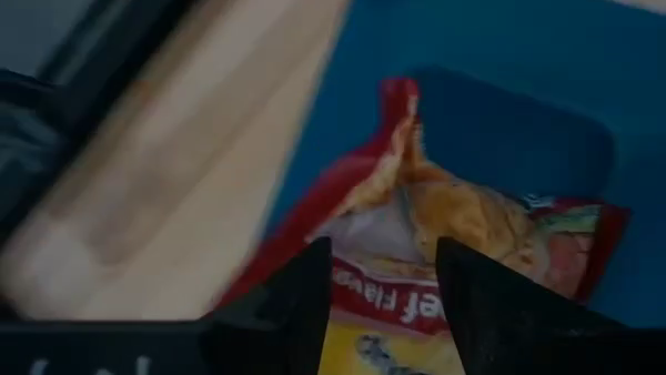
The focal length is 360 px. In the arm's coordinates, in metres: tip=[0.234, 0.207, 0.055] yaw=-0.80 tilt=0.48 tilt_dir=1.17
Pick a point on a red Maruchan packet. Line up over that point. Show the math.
Red Maruchan packet: pixel (351, 205)
Going straight down, the gripper lands at: (393, 255)
Offset right in the picture ≈ -0.012 m
Offset up in the picture ≈ 0.015 m
Picture right, in the arm's axes = (cos(yaw), sin(yaw)) = (cos(-0.80), sin(-0.80)) = (0.697, -0.717)
Picture up, in the arm's axes = (-sin(yaw), cos(yaw)) = (0.717, 0.697)
Move = offset right × picture right + offset up × picture up = -0.012 × (0.697, -0.717) + 0.015 × (0.717, 0.697) = (0.002, 0.019) m
Goal = tip + move = (0.234, 0.207) + (0.002, 0.019) = (0.236, 0.226) m
Length of the move = √(0.002² + 0.019²) = 0.019 m
Lined up before moving (within 0.02 m)? 0.019 < 0.02, so yes
